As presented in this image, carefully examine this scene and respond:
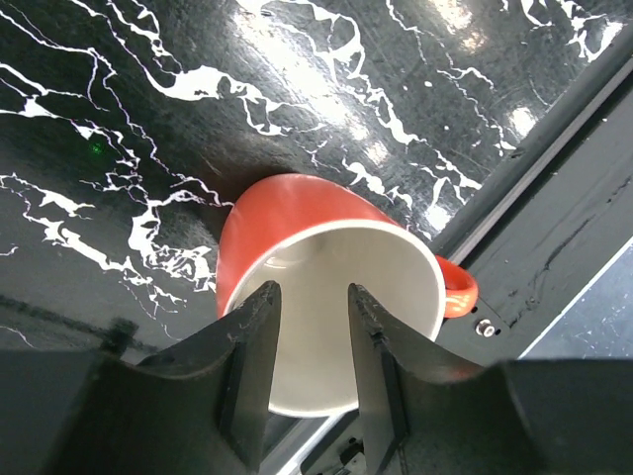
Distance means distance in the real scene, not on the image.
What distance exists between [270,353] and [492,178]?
0.677ft

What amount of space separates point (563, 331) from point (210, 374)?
385mm

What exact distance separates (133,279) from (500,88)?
247 mm

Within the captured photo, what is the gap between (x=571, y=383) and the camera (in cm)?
3.3

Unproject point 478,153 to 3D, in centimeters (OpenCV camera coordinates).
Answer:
(10.6, -5.7, 25.3)

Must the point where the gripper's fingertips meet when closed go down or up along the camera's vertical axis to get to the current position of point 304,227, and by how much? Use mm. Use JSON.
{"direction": "up", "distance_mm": 24}

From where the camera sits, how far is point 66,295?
20.1cm

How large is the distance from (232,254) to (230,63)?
97mm

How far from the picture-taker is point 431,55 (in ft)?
0.712

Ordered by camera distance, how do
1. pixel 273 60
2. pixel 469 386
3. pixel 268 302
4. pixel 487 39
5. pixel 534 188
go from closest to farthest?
pixel 469 386
pixel 268 302
pixel 273 60
pixel 487 39
pixel 534 188

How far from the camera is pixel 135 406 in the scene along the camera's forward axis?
4.2 centimetres

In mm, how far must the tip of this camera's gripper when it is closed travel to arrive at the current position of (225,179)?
91

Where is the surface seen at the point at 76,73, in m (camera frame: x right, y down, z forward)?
(-0.106, -0.074, 0.168)

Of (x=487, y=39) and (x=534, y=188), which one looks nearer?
(x=487, y=39)

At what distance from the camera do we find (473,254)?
0.291 metres

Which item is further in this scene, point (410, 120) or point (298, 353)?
point (410, 120)

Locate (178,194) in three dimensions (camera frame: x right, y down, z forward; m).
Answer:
(-0.073, -0.024, 0.201)

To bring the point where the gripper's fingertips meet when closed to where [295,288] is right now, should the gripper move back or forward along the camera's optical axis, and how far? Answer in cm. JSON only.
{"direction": "forward", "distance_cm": 7.1}

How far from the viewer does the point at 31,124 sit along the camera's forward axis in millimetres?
169

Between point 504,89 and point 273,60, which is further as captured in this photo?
point 504,89

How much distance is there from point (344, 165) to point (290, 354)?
0.111m

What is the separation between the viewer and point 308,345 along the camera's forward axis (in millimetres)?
186

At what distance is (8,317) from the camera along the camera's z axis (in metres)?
0.196

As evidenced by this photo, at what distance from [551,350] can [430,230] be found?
204mm

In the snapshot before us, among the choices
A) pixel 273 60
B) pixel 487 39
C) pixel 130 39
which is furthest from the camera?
pixel 487 39

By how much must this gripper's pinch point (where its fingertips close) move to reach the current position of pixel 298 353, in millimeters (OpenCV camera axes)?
(-7, 34, 32)

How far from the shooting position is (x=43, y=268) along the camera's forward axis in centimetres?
19.3
